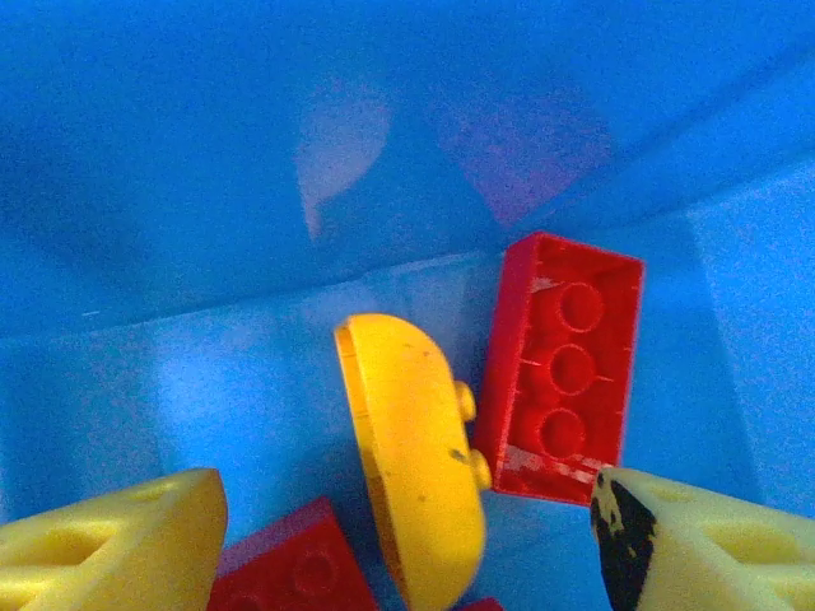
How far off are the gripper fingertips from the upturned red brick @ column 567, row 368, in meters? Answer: 0.054 m
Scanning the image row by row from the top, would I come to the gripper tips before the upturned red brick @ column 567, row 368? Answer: No
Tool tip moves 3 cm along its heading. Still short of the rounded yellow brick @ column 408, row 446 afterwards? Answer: No
